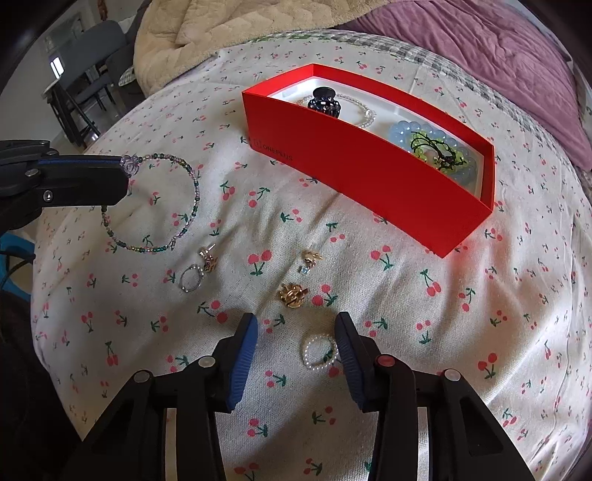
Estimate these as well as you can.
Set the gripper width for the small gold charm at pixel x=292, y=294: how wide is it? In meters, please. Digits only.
0.014

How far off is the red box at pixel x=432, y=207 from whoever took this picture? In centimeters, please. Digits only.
11.0

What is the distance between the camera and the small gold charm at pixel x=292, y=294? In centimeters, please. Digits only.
12.7

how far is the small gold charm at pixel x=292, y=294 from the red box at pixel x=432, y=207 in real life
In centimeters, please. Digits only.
9.5

